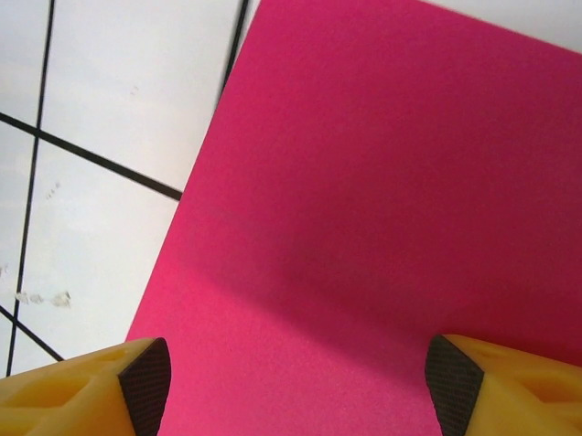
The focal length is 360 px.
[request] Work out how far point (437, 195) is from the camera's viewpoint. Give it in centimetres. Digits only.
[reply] 9.1
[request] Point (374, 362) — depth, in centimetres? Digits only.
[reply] 10.1
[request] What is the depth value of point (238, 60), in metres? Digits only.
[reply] 0.114
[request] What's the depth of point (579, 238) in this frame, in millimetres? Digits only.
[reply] 78
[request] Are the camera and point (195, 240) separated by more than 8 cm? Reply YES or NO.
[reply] YES.
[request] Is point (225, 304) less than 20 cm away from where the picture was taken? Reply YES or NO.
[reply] YES.
